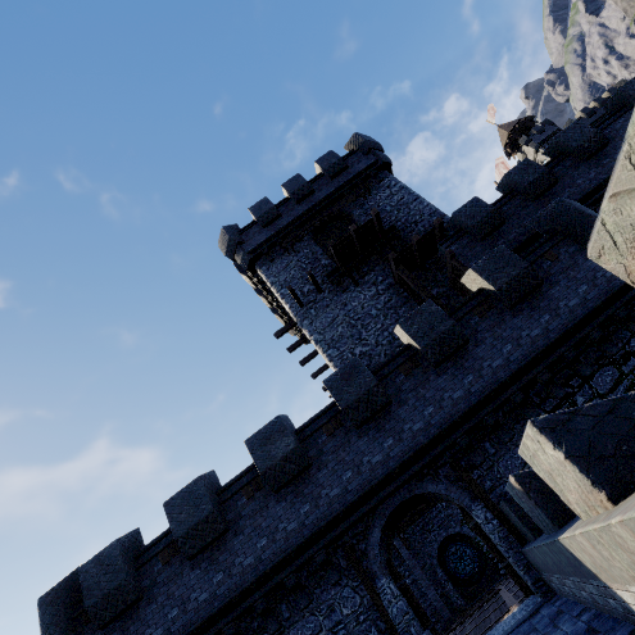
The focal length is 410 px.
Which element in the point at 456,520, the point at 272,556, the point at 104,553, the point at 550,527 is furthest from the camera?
the point at 456,520

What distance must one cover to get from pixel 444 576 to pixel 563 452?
2595 cm

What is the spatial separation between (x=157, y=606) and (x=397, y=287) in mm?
15490

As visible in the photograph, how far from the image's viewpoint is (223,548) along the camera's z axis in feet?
38.4

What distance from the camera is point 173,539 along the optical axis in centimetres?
1227

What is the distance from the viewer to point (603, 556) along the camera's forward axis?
352 cm

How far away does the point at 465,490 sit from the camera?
1069cm

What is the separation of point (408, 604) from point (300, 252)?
58.4 ft

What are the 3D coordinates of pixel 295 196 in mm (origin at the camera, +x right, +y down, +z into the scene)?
(-1193, -7196, 25032)

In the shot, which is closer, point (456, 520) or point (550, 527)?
point (550, 527)

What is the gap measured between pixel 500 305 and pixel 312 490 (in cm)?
803

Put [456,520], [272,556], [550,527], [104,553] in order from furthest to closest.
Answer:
[456,520] > [104,553] > [272,556] > [550,527]

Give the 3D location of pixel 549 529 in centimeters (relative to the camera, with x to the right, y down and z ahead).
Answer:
(375, 340, 622)

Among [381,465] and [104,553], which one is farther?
[104,553]

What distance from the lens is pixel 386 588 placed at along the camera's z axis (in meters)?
10.1

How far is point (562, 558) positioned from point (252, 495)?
29.1 feet

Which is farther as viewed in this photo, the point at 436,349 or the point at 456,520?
the point at 456,520

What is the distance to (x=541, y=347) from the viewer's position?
11.4m

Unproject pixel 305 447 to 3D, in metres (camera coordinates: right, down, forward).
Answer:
(-0.30, 3.95, 12.40)

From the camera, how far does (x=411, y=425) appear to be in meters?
11.6

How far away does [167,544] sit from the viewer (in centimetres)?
1225

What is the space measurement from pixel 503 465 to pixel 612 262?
1071cm

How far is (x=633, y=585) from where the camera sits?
10.8 feet
